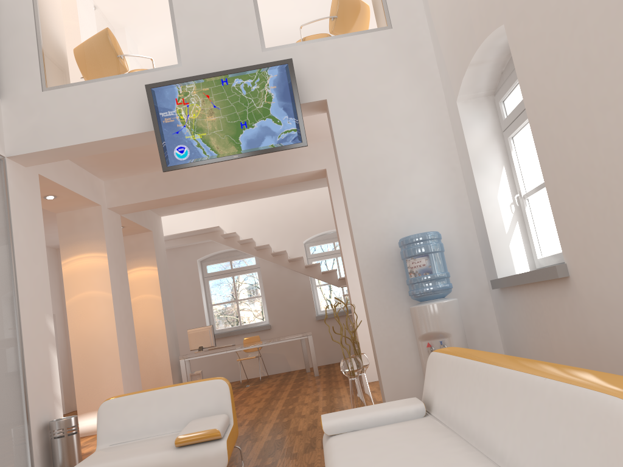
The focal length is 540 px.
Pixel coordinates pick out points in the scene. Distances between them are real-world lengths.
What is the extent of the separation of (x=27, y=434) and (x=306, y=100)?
396 cm

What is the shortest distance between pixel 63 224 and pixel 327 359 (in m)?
5.89

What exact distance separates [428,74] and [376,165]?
41.2 inches

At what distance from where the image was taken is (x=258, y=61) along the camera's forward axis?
5.30m

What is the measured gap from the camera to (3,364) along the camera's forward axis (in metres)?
4.61

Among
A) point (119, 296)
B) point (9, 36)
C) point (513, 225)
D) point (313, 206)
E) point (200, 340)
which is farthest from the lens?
point (313, 206)

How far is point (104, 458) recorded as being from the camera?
319 centimetres

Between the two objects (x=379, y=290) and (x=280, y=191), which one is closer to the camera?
(x=379, y=290)

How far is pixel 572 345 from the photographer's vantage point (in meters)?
3.42

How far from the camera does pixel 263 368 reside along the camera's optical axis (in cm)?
1109

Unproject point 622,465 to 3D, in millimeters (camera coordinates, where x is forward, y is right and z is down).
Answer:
(1115, 642, 480)

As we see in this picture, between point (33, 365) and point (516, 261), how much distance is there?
4483 mm

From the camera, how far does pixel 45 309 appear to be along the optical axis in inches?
214

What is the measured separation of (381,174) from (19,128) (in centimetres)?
354

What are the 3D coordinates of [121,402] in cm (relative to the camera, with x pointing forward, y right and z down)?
(371, -130, 116)

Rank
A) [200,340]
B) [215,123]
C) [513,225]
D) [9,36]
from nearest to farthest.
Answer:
[513,225], [215,123], [9,36], [200,340]

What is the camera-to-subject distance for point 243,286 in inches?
530

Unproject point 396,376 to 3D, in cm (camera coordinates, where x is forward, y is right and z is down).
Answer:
(480, 75, 127)

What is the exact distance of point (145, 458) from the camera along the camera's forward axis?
10.1 ft

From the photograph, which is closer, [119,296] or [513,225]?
[513,225]

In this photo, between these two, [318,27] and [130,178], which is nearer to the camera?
[318,27]

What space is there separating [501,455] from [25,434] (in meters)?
4.46

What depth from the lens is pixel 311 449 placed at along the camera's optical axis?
4.03 m
